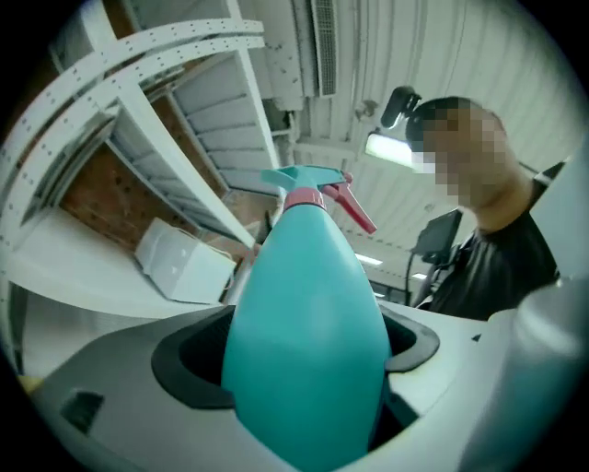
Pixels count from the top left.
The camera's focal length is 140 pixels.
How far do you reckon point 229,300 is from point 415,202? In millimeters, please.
My estimate is 2437 millimeters.
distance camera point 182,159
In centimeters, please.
The depth is 28.8 centimeters.
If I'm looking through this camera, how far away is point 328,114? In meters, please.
Roughly 1.181 meters.
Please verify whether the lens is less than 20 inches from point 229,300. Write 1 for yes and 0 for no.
0
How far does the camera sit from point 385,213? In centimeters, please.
The camera is 210.7 centimeters from point 385,213.
